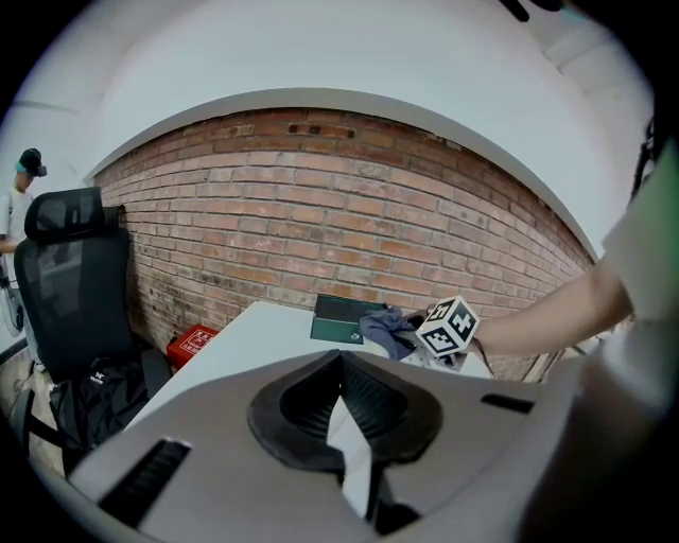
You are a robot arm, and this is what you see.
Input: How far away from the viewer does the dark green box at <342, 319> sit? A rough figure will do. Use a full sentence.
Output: Seen from the camera, the dark green box at <342, 319> lies at a depth of 0.43 metres.
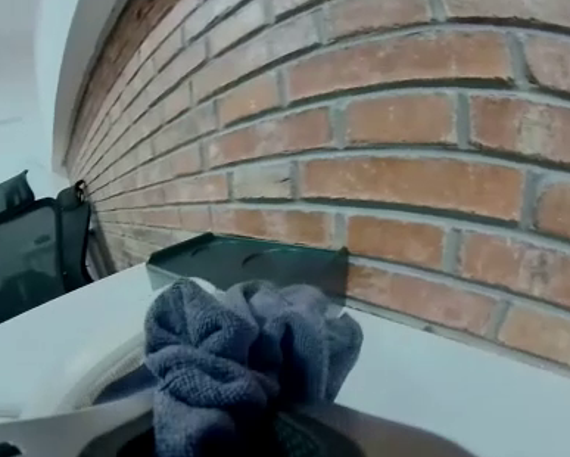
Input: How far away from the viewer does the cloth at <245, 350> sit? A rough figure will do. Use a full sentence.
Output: Seen from the camera, the cloth at <245, 350> lies at a depth of 0.07 metres.
